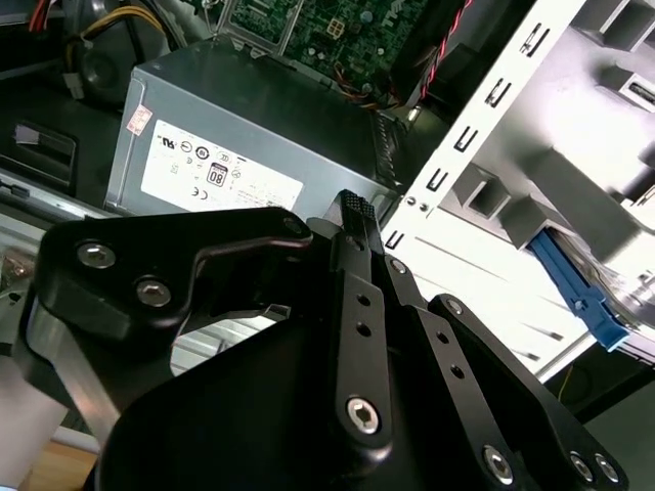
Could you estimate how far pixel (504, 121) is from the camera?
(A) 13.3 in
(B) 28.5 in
A

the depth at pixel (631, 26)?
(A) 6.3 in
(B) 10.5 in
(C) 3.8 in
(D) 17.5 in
B

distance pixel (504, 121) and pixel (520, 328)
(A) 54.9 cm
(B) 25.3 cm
B

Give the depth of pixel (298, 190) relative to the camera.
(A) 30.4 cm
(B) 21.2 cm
B

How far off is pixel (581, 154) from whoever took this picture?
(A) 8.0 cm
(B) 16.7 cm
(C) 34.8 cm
C

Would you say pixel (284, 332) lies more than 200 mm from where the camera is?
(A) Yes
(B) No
B

